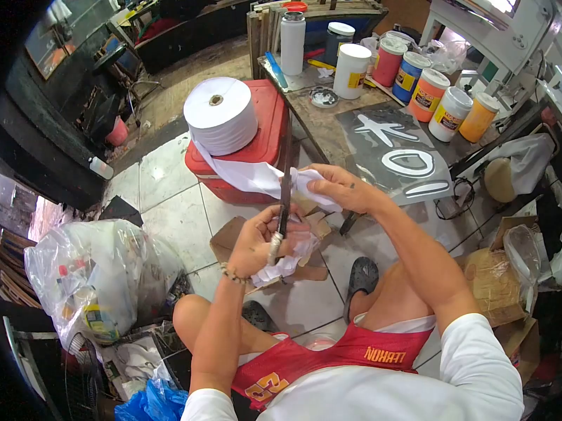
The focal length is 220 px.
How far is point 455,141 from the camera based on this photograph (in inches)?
19.21

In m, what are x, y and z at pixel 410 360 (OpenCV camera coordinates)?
(0.282, 0.350, 0.339)

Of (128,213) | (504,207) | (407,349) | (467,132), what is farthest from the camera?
(128,213)

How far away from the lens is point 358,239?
814 mm

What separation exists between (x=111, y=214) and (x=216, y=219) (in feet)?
2.490

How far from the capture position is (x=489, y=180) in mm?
658

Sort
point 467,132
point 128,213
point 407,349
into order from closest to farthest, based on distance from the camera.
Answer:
1. point 407,349
2. point 467,132
3. point 128,213

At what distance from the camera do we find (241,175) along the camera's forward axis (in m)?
0.568

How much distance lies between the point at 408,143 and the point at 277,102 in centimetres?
45.6

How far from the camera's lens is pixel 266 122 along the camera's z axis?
67.9 centimetres

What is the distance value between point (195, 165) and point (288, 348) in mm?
612

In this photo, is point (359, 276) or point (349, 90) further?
point (359, 276)

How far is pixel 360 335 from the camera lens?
0.421 m

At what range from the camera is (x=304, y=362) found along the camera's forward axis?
42.4cm

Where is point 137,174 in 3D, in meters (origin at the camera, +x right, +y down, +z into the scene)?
(-0.868, -0.212, 1.077)

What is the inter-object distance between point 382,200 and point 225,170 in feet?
1.433

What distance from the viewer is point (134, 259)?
589 mm

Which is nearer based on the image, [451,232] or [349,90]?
[349,90]

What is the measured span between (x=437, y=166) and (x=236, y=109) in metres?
0.581

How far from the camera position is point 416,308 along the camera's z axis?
33.8 cm

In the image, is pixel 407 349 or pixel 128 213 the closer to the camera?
pixel 407 349

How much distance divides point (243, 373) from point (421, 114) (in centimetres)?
88.0

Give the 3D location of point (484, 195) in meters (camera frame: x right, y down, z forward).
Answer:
(1.071, -0.083, 0.767)
